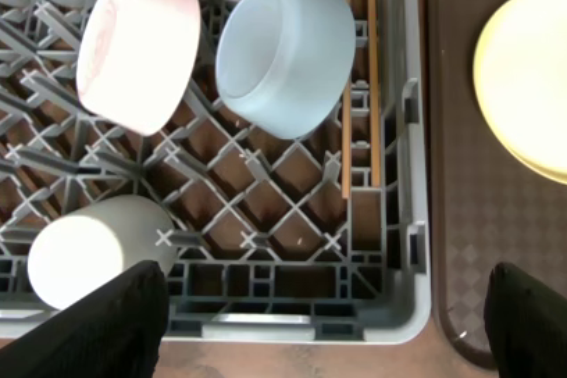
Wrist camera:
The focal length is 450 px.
Input: how far ahead along the gripper direction is the small white bowl at (139, 46)
I need it in inches.
Output: 8.3
Input: Horizontal alignment with the small white bowl at (139, 46) requires moving which way, left or right?
Output: left
